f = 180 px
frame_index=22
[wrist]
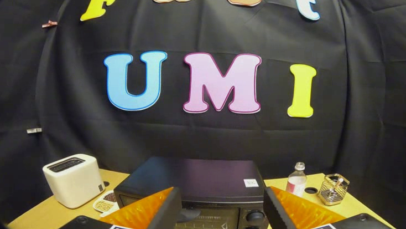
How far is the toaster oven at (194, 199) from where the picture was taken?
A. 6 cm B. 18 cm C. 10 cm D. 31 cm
D. 31 cm
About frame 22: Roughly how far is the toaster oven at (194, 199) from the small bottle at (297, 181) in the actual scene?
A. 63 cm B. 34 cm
B. 34 cm
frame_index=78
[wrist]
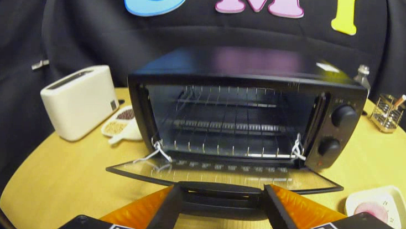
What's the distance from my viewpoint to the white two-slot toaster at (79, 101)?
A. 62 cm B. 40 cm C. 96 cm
B. 40 cm
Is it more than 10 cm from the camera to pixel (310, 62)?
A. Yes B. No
A. Yes
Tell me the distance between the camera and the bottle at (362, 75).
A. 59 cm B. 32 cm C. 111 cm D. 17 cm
B. 32 cm
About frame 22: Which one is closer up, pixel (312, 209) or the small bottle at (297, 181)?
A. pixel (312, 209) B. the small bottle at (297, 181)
A. pixel (312, 209)
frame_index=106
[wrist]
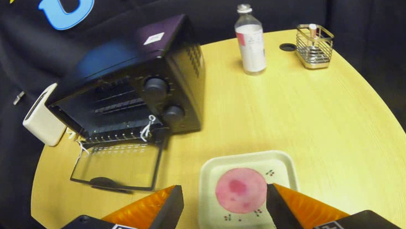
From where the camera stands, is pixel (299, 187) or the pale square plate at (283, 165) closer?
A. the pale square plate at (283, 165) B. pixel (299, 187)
B. pixel (299, 187)
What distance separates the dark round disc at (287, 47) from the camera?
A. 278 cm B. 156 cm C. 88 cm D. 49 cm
D. 49 cm
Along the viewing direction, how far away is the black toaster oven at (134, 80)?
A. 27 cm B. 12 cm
A. 27 cm
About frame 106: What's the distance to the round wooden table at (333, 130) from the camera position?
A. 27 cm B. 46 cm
A. 27 cm
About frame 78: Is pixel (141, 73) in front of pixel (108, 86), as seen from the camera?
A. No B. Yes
B. Yes
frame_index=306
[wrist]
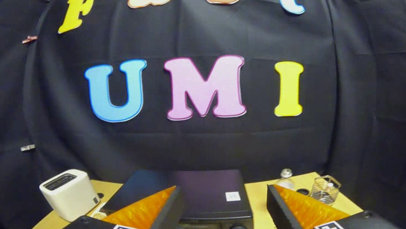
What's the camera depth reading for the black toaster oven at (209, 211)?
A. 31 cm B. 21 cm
A. 31 cm
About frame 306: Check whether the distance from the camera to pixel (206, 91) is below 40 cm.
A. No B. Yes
A. No
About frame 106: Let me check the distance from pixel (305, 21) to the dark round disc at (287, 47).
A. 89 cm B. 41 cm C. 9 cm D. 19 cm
B. 41 cm
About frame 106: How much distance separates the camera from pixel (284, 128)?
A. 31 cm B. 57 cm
A. 31 cm
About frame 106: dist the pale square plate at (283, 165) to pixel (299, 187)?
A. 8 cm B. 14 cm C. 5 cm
C. 5 cm
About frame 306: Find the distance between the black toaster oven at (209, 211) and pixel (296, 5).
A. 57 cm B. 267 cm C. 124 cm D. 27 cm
C. 124 cm
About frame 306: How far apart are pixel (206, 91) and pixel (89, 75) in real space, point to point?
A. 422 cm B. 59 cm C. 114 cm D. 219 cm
B. 59 cm
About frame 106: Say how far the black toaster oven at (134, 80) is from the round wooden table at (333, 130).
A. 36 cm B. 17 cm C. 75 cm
A. 36 cm
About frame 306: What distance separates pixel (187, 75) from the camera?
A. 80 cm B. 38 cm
A. 80 cm
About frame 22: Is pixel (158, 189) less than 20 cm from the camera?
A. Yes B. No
B. No
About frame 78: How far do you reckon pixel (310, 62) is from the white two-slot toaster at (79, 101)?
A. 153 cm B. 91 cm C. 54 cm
C. 54 cm
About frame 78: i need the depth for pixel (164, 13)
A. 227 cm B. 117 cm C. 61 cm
C. 61 cm
